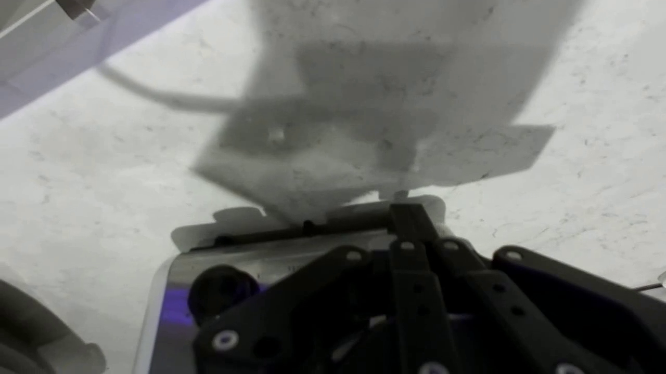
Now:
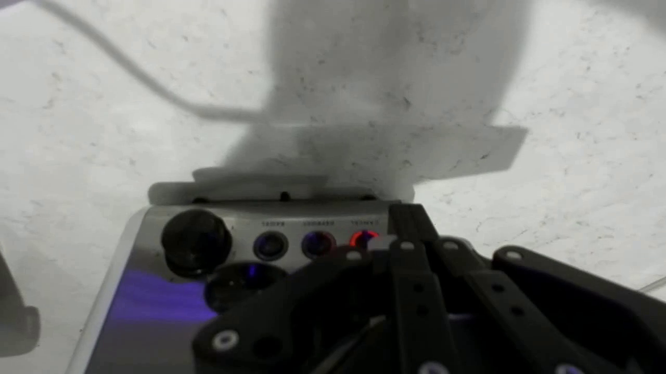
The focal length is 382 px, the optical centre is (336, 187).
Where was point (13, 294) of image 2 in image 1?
[71, 336]
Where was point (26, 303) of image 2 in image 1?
[85, 341]
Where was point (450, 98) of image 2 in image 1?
[435, 133]
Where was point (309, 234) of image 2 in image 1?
hidden
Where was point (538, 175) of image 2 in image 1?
[549, 182]
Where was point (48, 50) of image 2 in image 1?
[30, 159]
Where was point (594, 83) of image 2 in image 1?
[593, 94]
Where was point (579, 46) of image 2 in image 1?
[567, 63]
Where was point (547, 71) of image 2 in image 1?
[535, 92]
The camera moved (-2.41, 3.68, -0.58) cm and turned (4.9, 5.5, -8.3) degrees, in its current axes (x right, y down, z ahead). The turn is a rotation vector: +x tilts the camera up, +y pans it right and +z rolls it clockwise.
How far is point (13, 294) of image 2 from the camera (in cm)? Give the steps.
In image 1: (71, 336)
Lens distortion: small
Without the rotation = (71, 336) rotated by (-4.9, -5.5, 8.3) degrees = (-23, 341)
Shift in y = 341 - 294 = 47 px
Pixels from centre = 341 - 187 = 154 px
Depth = (focal length × move down - pixels from centre × move ahead) / shift = (382 × 3.68 - 154 × (-0.58)) / 47 = (1405.76 - (-89.32)) / 47 = 1495.08 / 47 = 31.8 cm
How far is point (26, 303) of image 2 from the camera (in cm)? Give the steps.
In image 1: (85, 341)
Lens distortion: small
Without the rotation = (85, 341) rotated by (-4.9, -5.5, 8.3) degrees = (-7, 348)
Shift in y = 348 - 303 = 45 px
Pixels from centre = 348 - 187 = 161 px
Depth = (focal length × move down - pixels from centre × move ahead) / shift = (382 × 3.68 - 161 × (-0.58)) / 45 = (1405.76 - (-93.38)) / 45 = 1499.14 / 45 = 33.3 cm
